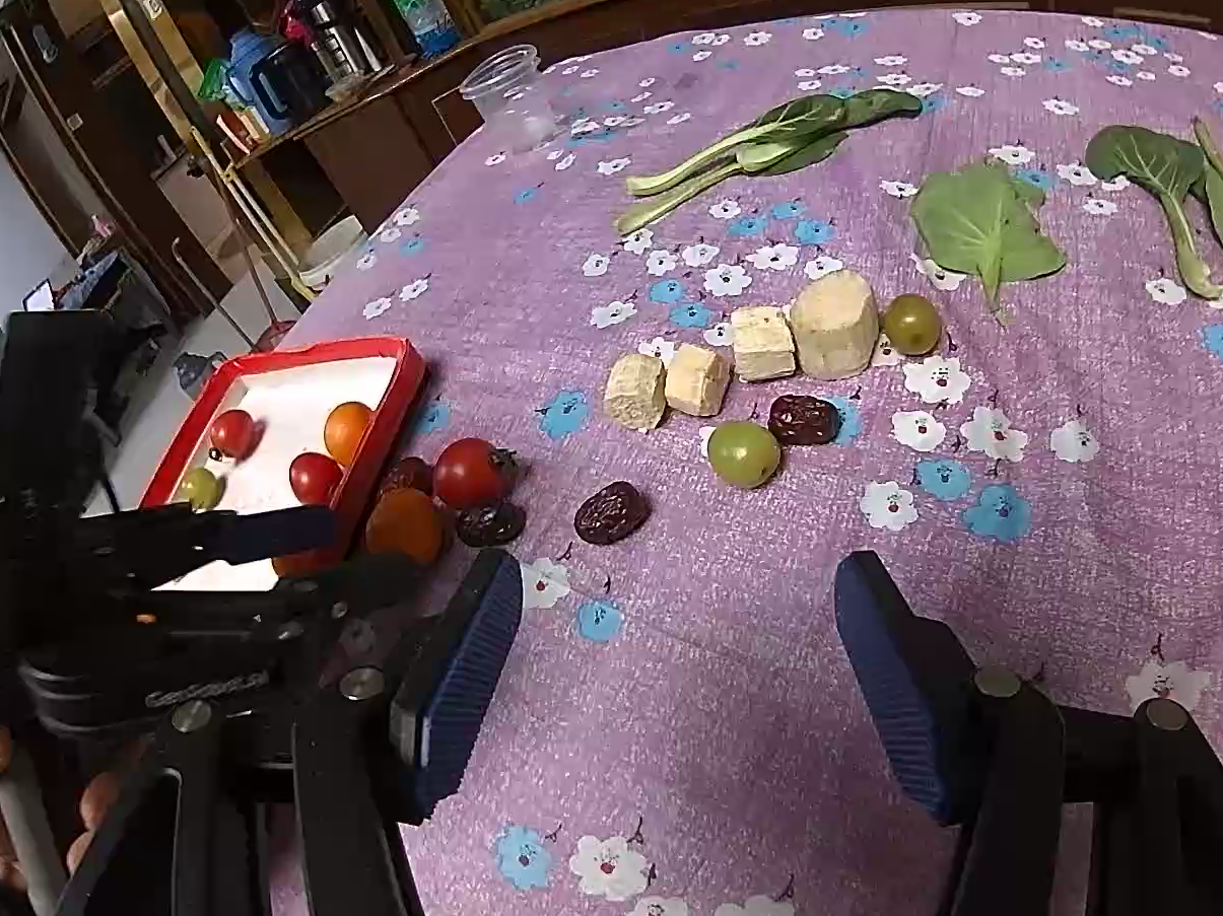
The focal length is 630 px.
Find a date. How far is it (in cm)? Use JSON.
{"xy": [614, 510], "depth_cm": 22.7}
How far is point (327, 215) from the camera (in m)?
1.98
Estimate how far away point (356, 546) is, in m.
0.27
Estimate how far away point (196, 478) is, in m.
0.31
